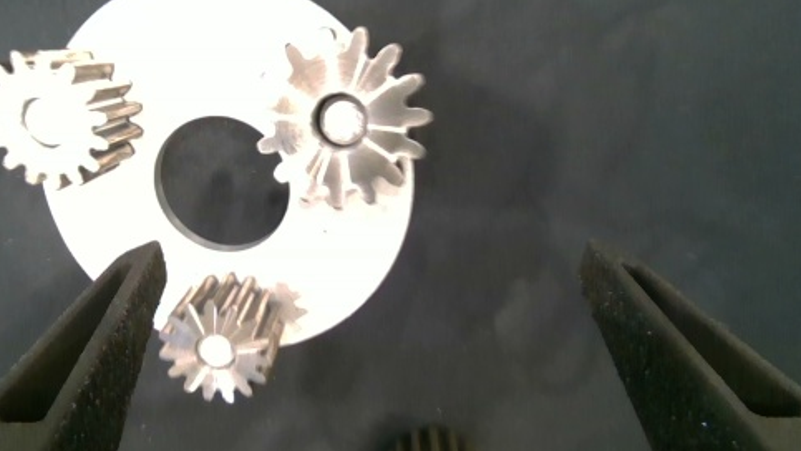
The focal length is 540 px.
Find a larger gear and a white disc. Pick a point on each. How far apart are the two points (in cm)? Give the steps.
Larger gear: pixel (345, 116), depth ≈ 15.2 cm
White disc: pixel (194, 38), depth ≈ 17.6 cm
Gap in the image plane ≈ 5.9 cm
Depth gap = 17.6 − 15.2 = 2.4 cm
Distance = √(gap in the image plane² + depth gap²) = √(5.9² + 2.4²) = 6.4 cm
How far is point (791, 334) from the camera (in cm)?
20.6
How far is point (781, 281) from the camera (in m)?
0.198
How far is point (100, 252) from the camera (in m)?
0.214
